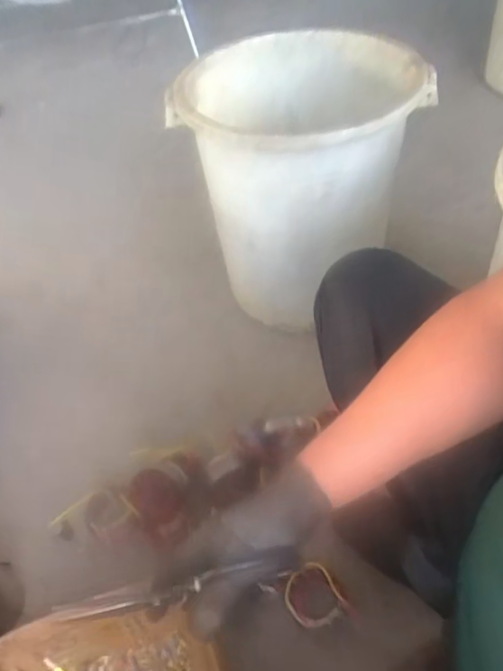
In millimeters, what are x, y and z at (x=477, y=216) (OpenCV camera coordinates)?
(604, -317, 1424)

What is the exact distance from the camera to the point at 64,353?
1091mm

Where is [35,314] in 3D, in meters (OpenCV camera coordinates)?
(-0.460, -0.045, 1.134)

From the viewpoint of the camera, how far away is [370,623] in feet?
2.493

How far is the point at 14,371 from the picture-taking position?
1177 mm

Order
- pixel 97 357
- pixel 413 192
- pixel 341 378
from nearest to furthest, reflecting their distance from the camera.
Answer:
pixel 341 378 → pixel 97 357 → pixel 413 192

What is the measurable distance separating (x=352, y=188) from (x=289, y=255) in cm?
15.8

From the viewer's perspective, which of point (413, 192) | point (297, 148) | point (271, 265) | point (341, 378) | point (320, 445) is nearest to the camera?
point (320, 445)

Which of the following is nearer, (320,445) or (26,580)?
(320,445)

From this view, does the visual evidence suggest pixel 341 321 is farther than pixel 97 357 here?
No

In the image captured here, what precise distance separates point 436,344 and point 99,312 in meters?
0.792

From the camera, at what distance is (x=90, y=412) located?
106.5 centimetres

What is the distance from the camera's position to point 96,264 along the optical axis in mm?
1104

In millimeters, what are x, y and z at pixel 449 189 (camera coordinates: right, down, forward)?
(522, -384, 1406)

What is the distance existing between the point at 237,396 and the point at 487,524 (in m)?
0.760

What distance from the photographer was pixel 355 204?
0.878 meters

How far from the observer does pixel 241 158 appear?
30.88 inches

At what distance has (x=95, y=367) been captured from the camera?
1081 millimetres

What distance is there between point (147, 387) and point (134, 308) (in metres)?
0.165

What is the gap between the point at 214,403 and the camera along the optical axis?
1113 millimetres

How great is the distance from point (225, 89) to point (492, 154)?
2.781 ft

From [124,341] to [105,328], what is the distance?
0.048 m

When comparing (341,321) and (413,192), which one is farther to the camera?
(413,192)
